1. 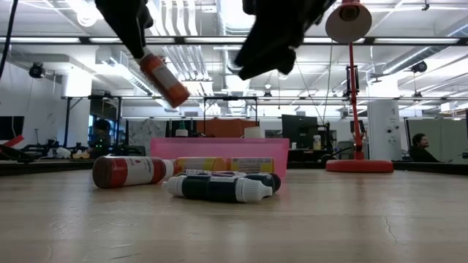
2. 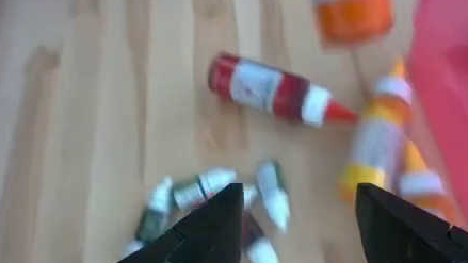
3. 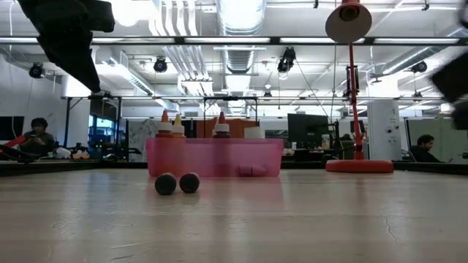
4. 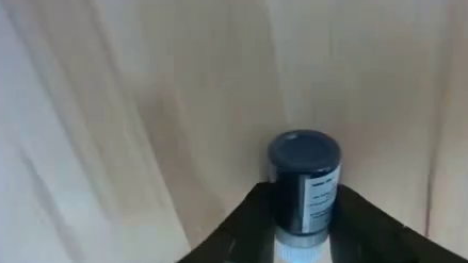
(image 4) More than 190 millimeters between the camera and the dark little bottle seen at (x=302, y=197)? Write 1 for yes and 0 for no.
0
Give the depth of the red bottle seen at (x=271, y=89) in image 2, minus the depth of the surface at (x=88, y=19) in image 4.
167 millimeters
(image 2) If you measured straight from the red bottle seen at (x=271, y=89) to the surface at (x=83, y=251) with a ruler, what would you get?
~186 millimeters
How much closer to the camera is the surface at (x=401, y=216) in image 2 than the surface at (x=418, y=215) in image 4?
25 millimeters
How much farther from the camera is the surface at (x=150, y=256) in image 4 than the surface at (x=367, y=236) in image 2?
37 millimeters
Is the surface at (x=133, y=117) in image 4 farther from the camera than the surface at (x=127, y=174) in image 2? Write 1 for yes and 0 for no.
0
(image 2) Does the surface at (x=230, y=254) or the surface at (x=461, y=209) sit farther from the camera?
the surface at (x=461, y=209)
